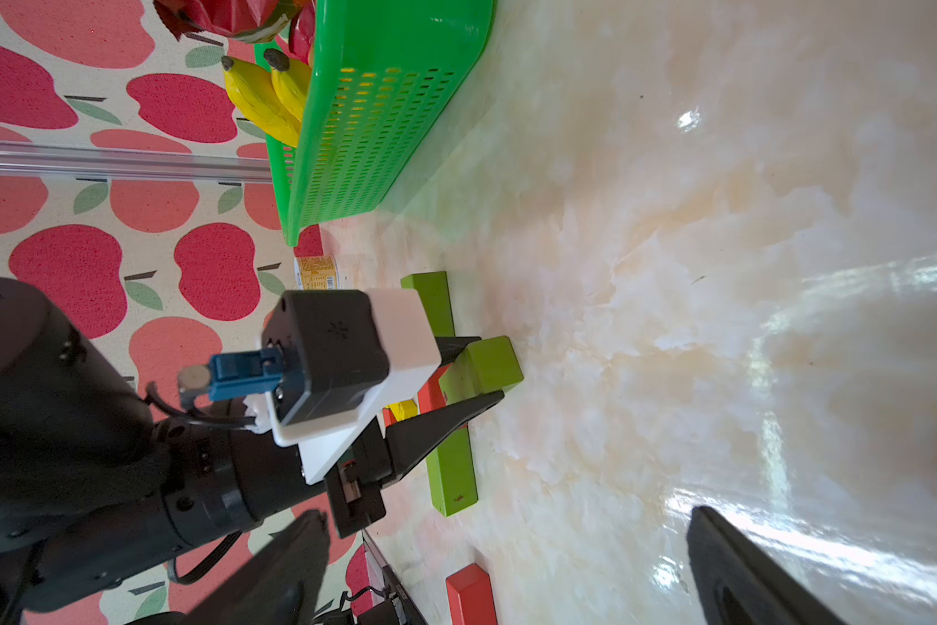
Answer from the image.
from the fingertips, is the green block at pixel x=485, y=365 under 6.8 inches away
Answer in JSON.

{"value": true}

